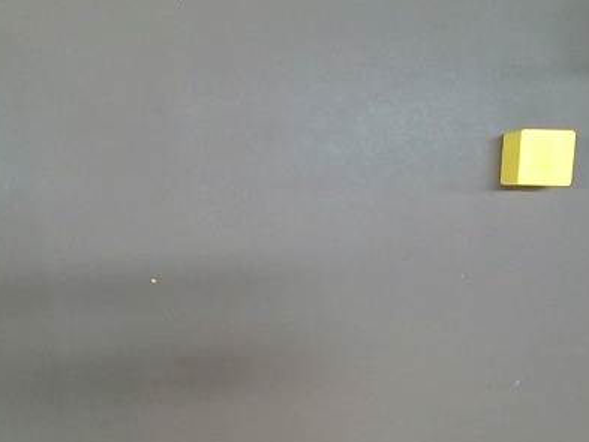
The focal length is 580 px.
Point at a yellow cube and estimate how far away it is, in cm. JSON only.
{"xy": [538, 156], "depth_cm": 52.2}
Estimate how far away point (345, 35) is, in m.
0.549
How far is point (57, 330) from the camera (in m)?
0.601
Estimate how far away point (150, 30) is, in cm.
55.1
